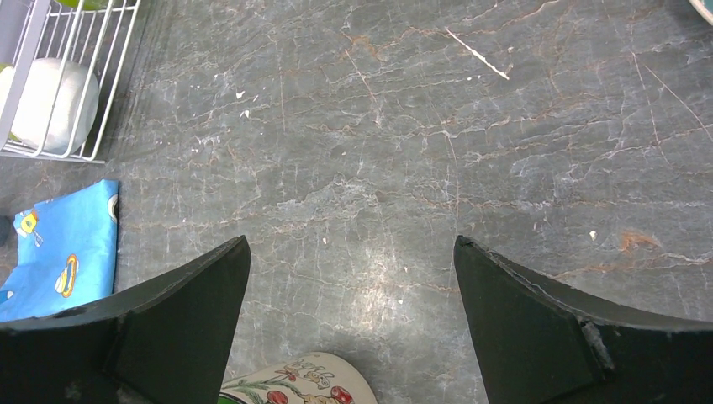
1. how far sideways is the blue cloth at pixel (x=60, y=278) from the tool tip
33.6 cm to the left.
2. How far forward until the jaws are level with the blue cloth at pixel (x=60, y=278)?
11.3 cm.
